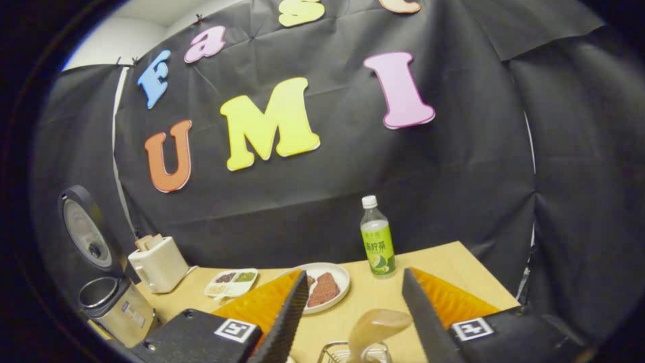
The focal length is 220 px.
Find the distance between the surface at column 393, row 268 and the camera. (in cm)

42.7 cm.

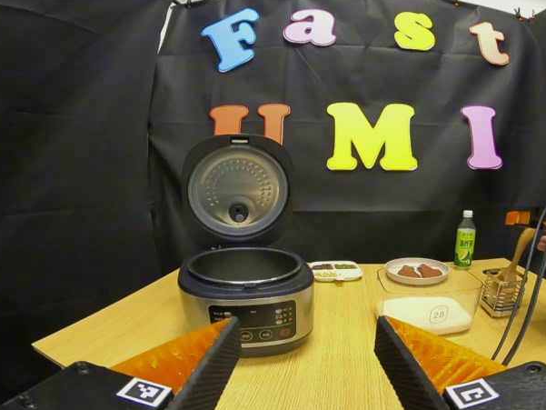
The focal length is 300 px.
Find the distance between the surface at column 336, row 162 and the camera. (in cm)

102.5 cm.

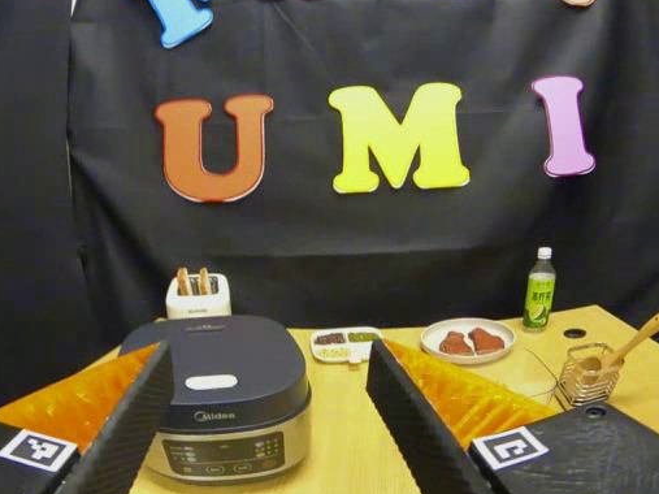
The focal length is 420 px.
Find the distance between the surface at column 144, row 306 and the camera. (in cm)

105.1 cm.

